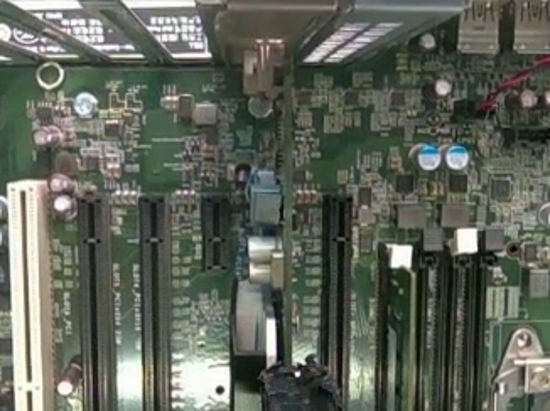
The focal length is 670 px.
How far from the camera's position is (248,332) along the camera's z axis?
0.165 metres

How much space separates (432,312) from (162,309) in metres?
0.093

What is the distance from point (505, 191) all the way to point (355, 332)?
0.234 feet

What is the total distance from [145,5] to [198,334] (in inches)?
5.37

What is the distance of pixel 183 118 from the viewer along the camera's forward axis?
222mm

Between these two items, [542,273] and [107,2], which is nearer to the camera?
[107,2]

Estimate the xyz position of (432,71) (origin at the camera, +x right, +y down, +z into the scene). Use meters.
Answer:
(0.053, -0.045, 0.224)

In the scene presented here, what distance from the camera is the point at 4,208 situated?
0.216 meters

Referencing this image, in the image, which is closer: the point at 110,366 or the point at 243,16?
the point at 243,16

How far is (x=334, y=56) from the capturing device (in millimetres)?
197

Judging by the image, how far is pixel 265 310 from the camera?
169 millimetres

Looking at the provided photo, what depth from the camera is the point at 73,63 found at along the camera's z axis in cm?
21.7

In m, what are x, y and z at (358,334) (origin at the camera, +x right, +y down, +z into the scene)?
(0.029, 0.045, 0.232)

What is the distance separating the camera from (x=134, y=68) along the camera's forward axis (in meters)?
0.219

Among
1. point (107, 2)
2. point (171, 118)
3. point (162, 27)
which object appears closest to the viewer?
point (107, 2)

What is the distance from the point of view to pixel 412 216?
0.227 m

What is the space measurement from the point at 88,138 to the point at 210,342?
81mm

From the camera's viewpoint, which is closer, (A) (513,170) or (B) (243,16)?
(B) (243,16)

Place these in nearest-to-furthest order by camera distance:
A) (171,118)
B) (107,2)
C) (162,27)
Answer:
(107,2), (162,27), (171,118)

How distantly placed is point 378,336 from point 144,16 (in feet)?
0.476

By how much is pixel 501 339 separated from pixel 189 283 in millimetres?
111

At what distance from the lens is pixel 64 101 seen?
21.8 centimetres

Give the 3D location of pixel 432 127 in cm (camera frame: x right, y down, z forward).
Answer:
(5.4, -2.7, 22.7)
